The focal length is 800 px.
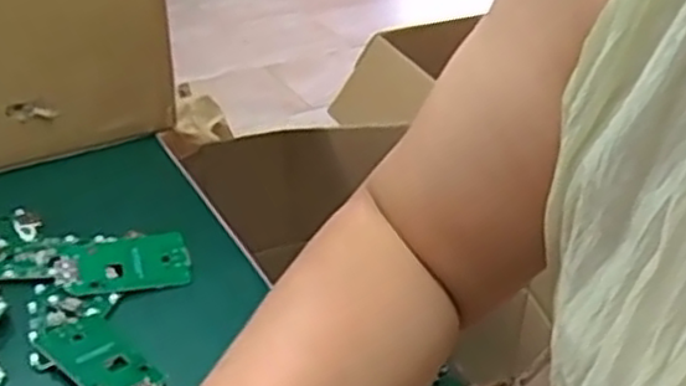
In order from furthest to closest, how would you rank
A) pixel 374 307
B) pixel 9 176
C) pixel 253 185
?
pixel 253 185, pixel 9 176, pixel 374 307

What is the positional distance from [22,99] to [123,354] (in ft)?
0.620

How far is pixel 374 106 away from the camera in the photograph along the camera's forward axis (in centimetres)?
156.9

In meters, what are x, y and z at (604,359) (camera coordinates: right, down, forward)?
(0.075, 0.047, 0.223)

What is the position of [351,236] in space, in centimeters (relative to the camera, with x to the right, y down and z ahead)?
(0.4, 1.8, 34.3)

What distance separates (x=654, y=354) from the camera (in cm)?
20.6

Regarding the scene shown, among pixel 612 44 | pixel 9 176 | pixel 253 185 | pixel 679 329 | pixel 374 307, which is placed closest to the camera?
pixel 679 329

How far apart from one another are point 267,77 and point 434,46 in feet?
2.813

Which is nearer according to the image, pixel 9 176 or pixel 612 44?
pixel 612 44

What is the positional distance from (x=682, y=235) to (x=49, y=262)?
1.075ft

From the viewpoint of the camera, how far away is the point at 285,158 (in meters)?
0.909

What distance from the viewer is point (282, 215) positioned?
0.946 meters

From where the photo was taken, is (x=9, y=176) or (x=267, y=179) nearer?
(x=9, y=176)

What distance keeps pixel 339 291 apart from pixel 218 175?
1.916 feet

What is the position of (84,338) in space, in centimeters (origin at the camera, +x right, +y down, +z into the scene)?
(-11.8, 6.7, 38.1)

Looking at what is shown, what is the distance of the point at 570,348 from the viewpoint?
250mm

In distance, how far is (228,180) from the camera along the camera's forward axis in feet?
2.922

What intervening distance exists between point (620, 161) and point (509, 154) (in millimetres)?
65

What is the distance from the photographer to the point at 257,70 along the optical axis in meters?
2.388

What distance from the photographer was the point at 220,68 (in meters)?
2.378

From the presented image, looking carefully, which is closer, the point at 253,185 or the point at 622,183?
the point at 622,183

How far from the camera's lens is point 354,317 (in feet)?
0.997

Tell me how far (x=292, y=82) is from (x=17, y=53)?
1902mm
